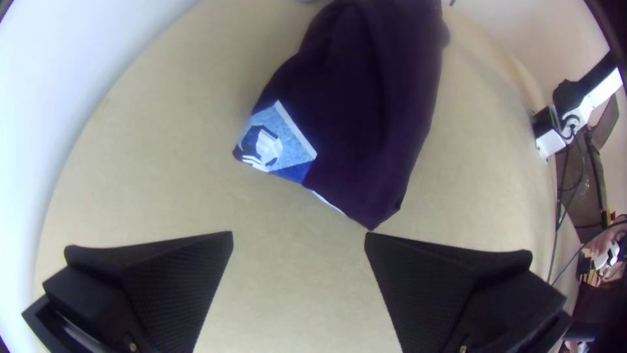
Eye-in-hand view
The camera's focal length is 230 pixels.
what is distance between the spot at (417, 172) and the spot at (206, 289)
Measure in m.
About 0.209 m
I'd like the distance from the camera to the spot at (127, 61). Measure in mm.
About 283 mm
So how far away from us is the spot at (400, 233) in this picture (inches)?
About 7.4 in
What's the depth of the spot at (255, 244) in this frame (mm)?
About 184 mm
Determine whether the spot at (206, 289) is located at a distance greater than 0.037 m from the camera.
Yes
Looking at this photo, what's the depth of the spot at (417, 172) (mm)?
About 205 mm
